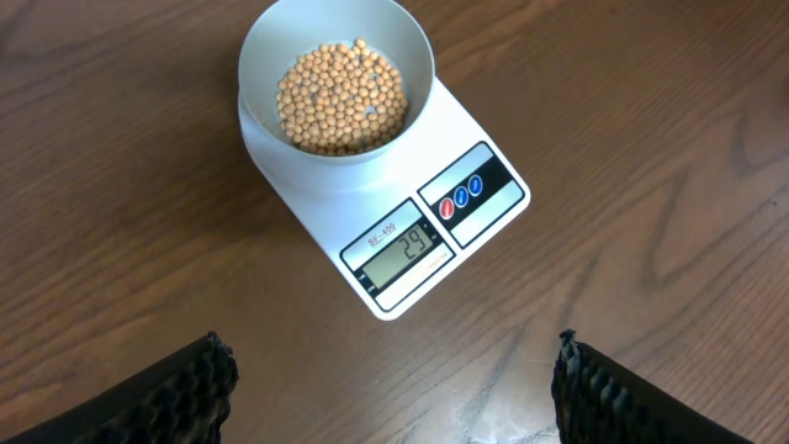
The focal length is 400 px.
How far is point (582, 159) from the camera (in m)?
0.33
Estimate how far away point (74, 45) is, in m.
0.33
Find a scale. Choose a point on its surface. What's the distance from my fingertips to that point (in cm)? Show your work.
Where the fingertips would meet: at (393, 364), depth ~ 9.5 cm
Scale: at (401, 207), depth ~ 29.5 cm
Forward = object depth - fingertip depth = 29.5 - 9.5 = 20.0 cm
Right of the fingertips ~ 0.4 cm
Down from the fingertips ~ -4.4 cm
Distance = sqrt(forward**2 + right**2 + down**2) = sqrt(20.0**2 + 0.4**2 + (-4.4)**2) = 20.5 cm
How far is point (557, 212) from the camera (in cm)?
32.3
